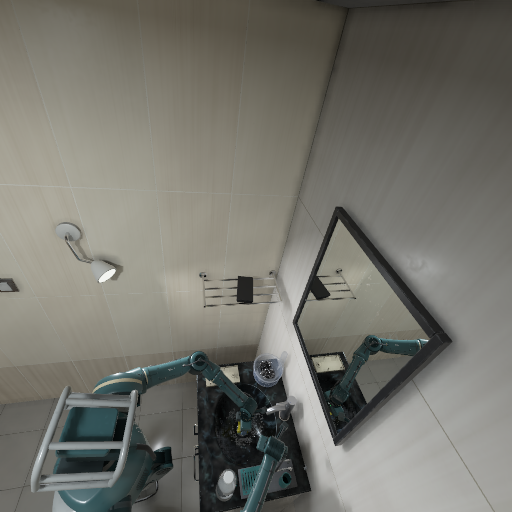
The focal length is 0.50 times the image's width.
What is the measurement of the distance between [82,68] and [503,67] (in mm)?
1022

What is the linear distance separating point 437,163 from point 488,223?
162 millimetres

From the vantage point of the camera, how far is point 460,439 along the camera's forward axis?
502mm

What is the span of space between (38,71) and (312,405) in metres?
1.50

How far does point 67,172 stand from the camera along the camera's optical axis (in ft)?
3.24

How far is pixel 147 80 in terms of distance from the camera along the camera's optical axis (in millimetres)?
855

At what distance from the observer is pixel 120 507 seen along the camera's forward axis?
746mm

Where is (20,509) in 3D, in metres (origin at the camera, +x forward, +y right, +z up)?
(1.530, -1.337, -1.439)

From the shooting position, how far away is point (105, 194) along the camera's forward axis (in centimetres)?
106.7

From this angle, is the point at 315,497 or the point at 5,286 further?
the point at 5,286

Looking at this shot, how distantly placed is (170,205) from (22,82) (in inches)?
22.30

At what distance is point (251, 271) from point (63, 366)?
139.7 cm

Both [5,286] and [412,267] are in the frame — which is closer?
[412,267]

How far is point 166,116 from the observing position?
931 millimetres

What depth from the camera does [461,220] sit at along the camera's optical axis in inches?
19.49

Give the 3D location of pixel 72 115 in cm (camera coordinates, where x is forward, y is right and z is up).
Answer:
(87.9, -59.8, 45.8)

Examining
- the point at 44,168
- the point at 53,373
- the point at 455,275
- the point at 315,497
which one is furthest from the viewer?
the point at 53,373

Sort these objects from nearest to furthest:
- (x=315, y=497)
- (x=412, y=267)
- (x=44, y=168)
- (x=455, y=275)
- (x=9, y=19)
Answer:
(x=455, y=275) < (x=412, y=267) < (x=9, y=19) < (x=44, y=168) < (x=315, y=497)

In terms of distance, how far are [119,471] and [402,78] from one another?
1121mm

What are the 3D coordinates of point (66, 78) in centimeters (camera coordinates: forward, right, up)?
(81.5, -57.3, 53.7)

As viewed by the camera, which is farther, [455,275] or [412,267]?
[412,267]

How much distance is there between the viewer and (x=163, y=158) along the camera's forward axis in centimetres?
101.9

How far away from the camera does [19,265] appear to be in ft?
3.95
